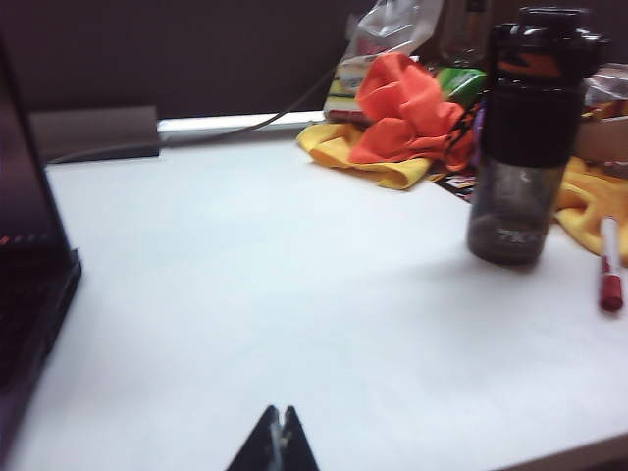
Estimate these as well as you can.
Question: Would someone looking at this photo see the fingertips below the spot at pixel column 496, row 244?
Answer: Yes.

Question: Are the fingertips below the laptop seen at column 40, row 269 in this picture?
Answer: Yes.

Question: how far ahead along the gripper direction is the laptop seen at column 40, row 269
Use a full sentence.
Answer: The remaining forward travel before the fingers are even with the laptop seen at column 40, row 269 is 22.7 cm.

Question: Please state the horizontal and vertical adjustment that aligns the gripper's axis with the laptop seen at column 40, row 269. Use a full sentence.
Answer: The alignment correction needed for the laptop seen at column 40, row 269 in the gripper frame is 22.1 cm left and 13.2 cm down.

